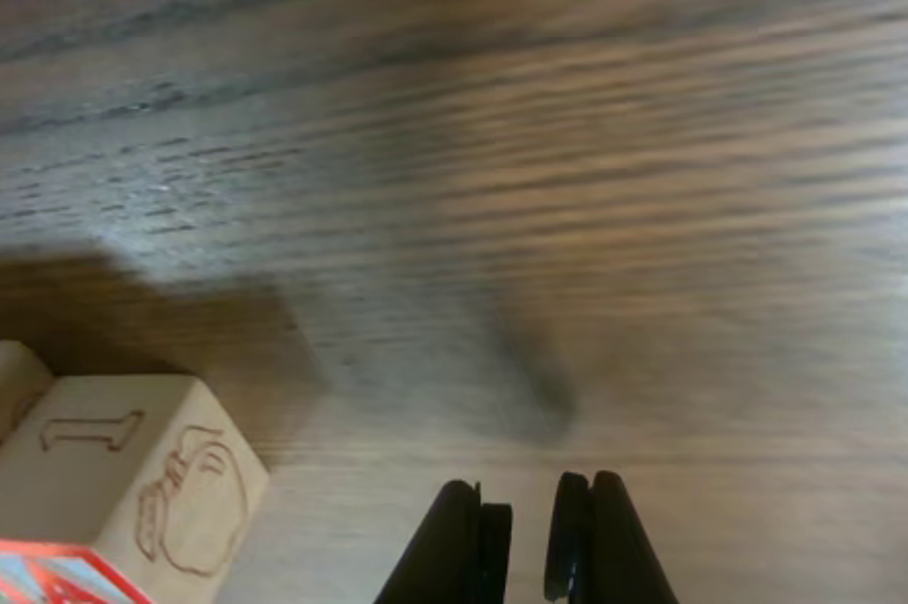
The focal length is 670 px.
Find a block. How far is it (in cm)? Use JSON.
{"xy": [99, 520], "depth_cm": 9.3}
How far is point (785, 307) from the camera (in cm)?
8.0
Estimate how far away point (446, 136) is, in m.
0.073
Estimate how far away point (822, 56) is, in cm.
6.1
